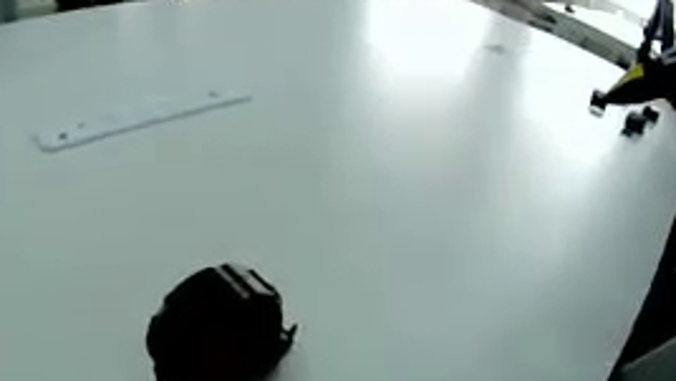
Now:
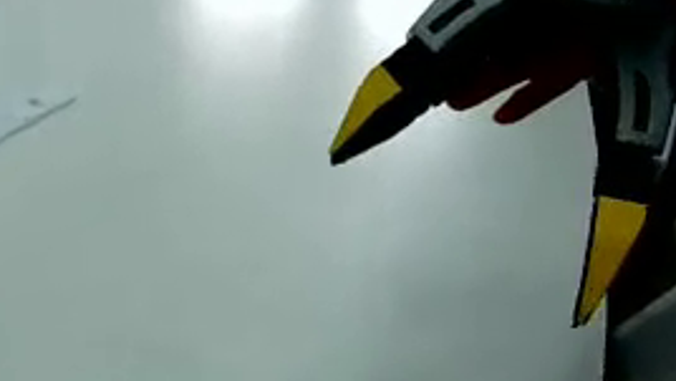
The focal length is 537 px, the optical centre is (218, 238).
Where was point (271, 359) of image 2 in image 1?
[346, 297]
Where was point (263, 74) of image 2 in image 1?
[400, 114]
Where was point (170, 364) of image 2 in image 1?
[275, 281]
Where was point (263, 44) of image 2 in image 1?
[407, 91]
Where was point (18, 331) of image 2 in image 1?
[173, 237]
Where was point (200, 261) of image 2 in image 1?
[315, 226]
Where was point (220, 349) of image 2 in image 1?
[313, 282]
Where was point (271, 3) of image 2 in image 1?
[423, 60]
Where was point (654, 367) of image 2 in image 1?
out of view
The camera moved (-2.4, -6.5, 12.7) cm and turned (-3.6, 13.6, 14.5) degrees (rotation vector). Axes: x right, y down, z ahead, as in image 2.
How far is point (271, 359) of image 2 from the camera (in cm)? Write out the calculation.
Match in image 1: (346, 297)
Lens distortion: small
With the camera's turn undone = (346, 297) rotated by (3.6, -13.6, -14.5) degrees = (223, 245)
Parallax in y = 245 - 359 = -114 px
Pixels from centre = 245 - 238 = 7 px
Depth = (focal length · move down - pixels from centre · move ahead) / parallax = (537 · (-6.5) - 7 · 12.7) / (-114) = (-3490.5 - 88.9) / (-114) = -3579.4 / (-114) = 31.4 cm
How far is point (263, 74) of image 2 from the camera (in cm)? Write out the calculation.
Match in image 1: (400, 114)
Lens distortion: too large to triangulate
Estimated depth ≈ 60.6 cm
